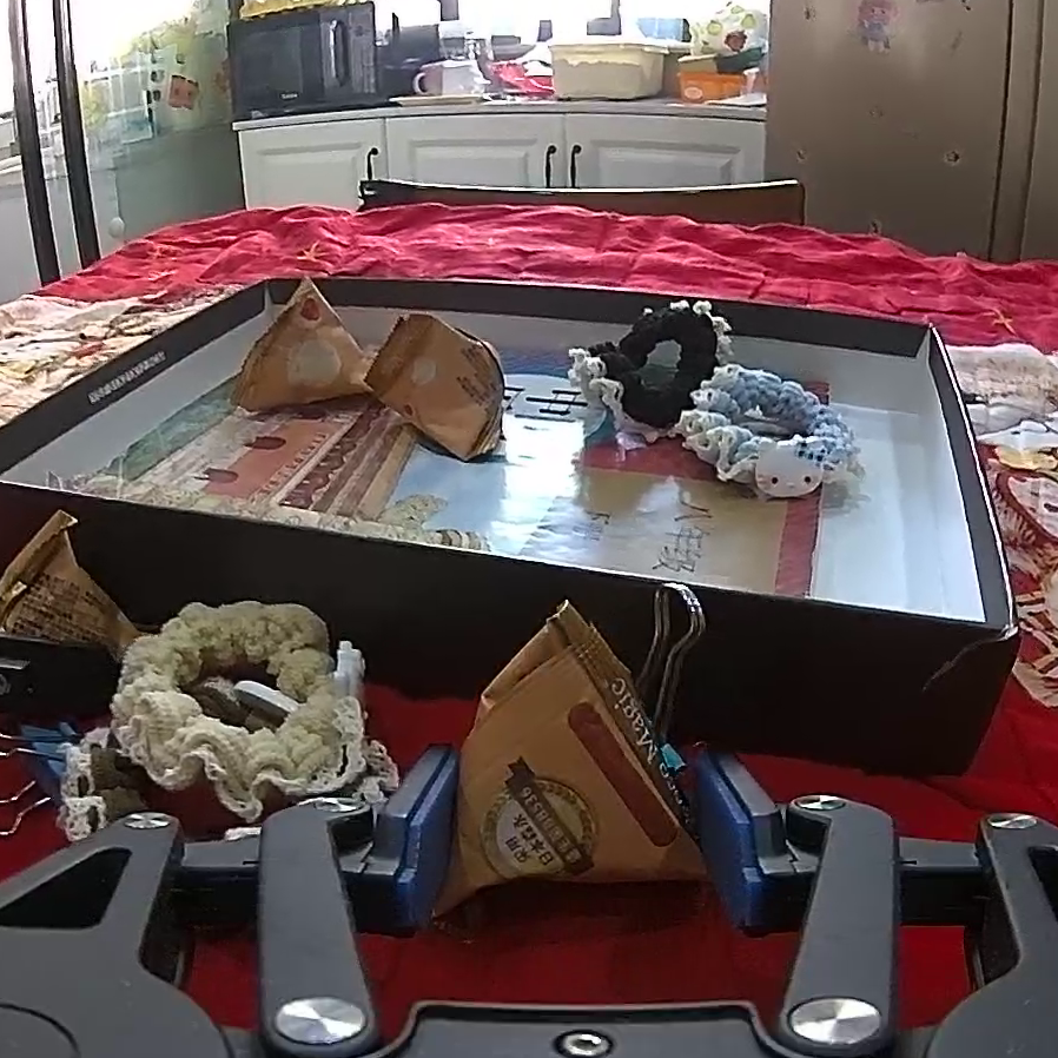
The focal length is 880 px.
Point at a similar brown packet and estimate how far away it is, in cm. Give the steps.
Position in the image: (563, 786)
Edges: (536, 634), (569, 880)
Size in pixels = √((569 - 536)² + (880 - 634)²) = 248 px
Real size ≈ 3.8 cm
Depth = focal length · real size / size in pixels = 880 · 3.8 / 248 = 13.5 cm
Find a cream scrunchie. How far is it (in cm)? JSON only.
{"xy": [164, 733], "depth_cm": 16.4}
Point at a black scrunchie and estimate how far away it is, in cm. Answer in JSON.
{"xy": [648, 403], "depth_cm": 30.8}
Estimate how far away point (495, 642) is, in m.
0.196
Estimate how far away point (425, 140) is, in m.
1.842
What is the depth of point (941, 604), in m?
0.224
